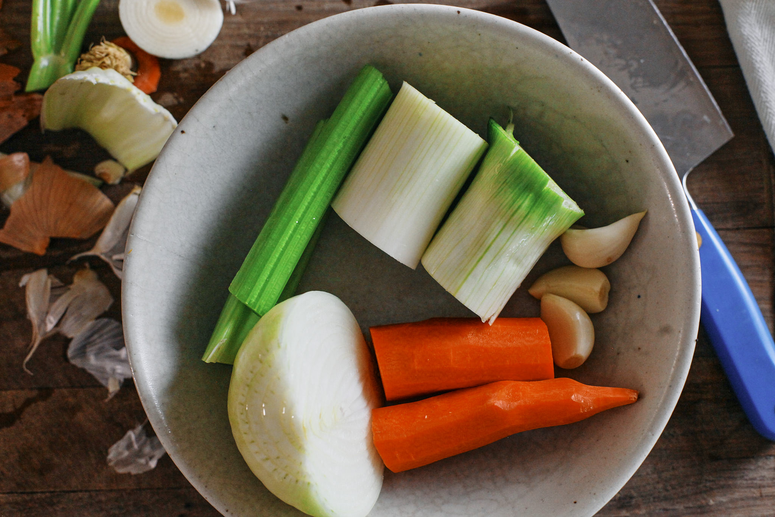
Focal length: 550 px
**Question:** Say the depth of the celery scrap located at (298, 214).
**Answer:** 20.6 centimetres.

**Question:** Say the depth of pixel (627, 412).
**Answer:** 19.6 centimetres.

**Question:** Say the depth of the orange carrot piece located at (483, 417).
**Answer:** 19.7 centimetres.

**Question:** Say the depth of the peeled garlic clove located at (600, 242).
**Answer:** 20.2 centimetres.

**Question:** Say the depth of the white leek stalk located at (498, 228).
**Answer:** 19.7 centimetres.

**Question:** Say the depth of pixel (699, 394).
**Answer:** 23.3 centimetres.

